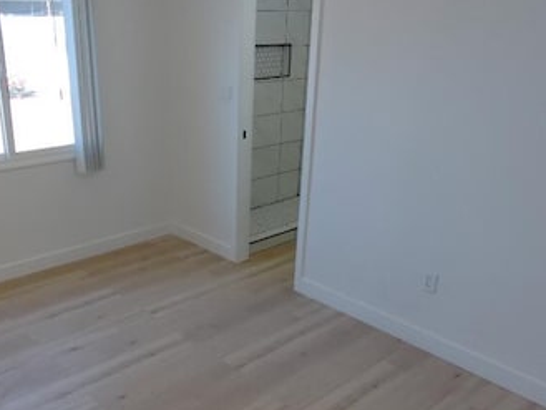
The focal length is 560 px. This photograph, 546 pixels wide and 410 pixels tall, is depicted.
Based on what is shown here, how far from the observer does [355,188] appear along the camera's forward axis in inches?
137

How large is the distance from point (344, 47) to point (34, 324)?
252cm

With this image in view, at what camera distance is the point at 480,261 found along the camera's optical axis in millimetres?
3020

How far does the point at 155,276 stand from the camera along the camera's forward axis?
13.4ft

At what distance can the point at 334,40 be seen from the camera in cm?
339

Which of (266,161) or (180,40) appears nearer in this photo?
(180,40)

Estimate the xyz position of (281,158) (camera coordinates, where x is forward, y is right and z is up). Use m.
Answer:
(5.56, 0.06, 0.45)

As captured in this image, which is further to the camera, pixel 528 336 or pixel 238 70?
pixel 238 70

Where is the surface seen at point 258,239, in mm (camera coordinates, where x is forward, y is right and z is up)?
(4778, -142, -302)

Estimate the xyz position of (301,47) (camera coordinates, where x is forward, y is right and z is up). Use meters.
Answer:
(5.44, 0.24, 1.49)

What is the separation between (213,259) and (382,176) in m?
1.66

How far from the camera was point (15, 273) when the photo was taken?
3.92 meters

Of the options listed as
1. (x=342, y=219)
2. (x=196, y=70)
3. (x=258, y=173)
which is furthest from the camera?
(x=258, y=173)

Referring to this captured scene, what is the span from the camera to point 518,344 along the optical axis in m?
2.96

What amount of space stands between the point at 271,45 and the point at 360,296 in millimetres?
2580

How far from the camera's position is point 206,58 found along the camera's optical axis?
13.8 ft

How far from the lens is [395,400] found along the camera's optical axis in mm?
2843

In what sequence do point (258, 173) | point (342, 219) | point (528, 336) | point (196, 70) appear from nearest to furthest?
point (528, 336), point (342, 219), point (196, 70), point (258, 173)

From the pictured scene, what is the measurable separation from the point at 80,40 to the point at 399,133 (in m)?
2.28

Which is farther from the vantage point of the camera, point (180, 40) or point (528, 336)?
point (180, 40)

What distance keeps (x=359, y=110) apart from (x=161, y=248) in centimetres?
211

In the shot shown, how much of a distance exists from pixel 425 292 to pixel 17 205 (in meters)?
2.82

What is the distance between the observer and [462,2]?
284 centimetres
